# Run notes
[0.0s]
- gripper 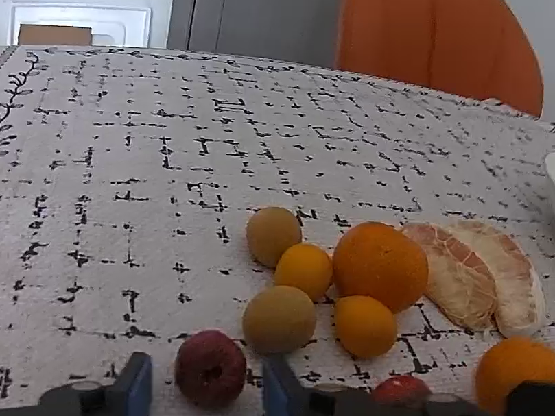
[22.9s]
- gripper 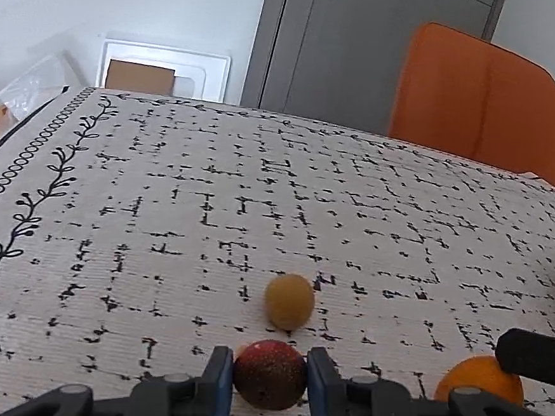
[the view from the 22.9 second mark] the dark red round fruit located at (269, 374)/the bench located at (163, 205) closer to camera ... The dark red round fruit
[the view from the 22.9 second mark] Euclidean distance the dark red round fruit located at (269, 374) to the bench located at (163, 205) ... 192 mm
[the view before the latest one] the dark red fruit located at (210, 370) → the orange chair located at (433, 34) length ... 853 mm
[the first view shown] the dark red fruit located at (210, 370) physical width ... 25 mm
